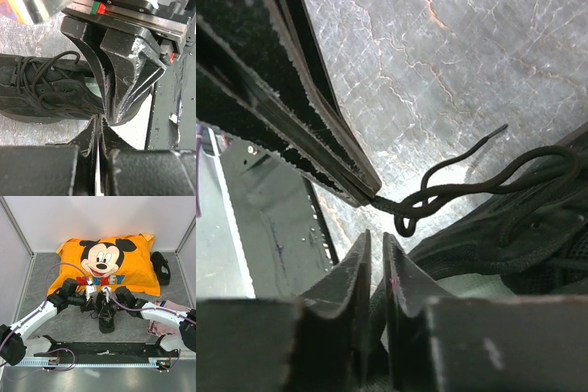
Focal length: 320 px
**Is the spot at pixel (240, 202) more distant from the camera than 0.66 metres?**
No.

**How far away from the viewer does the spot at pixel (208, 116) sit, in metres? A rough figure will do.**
0.07 metres, roughly.

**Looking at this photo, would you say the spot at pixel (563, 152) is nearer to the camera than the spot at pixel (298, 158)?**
No.

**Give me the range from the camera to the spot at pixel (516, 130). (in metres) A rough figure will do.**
Somewhere near 0.24 metres.

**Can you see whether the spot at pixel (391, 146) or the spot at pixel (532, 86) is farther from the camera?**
The spot at pixel (391, 146) sits farther back.

